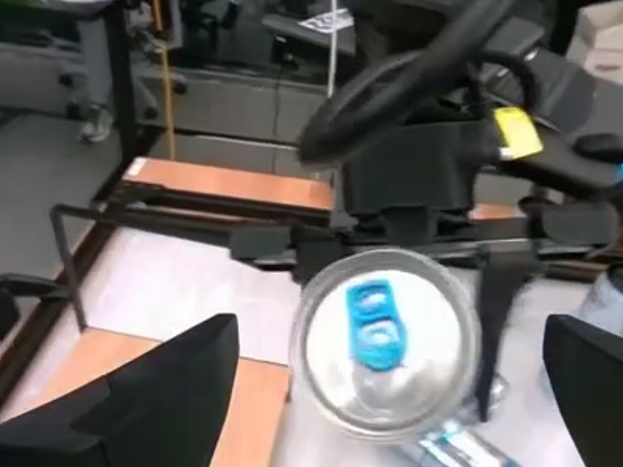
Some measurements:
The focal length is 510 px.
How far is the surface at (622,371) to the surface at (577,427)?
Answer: 19 millimetres.
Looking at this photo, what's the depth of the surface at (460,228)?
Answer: 249 millimetres.
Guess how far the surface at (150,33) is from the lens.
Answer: 2421 millimetres.
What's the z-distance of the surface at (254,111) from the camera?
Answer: 2874 millimetres.
